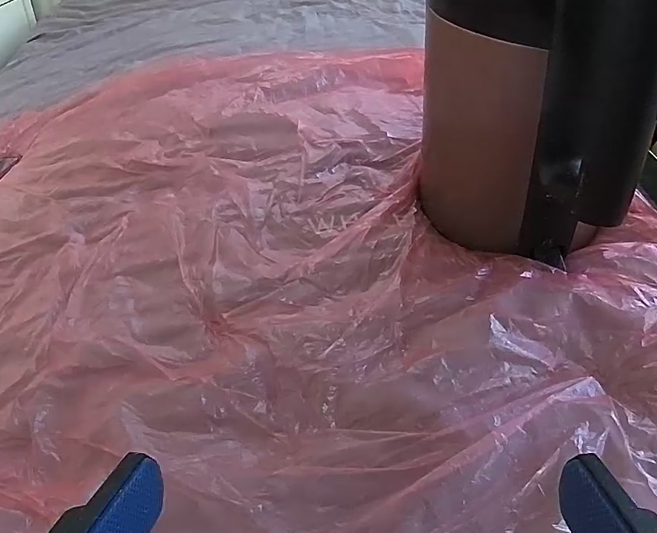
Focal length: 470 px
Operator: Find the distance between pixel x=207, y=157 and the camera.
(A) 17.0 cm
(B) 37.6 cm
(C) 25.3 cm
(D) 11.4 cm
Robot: (B)
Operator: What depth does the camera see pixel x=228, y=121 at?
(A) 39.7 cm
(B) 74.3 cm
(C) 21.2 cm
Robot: (A)
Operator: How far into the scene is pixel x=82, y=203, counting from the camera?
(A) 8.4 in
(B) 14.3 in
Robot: (B)
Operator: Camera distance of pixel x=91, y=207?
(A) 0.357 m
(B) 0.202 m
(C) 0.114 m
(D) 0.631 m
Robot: (A)
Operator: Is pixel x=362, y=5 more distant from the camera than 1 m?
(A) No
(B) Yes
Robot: (A)
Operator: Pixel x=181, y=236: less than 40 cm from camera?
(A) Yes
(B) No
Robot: (A)
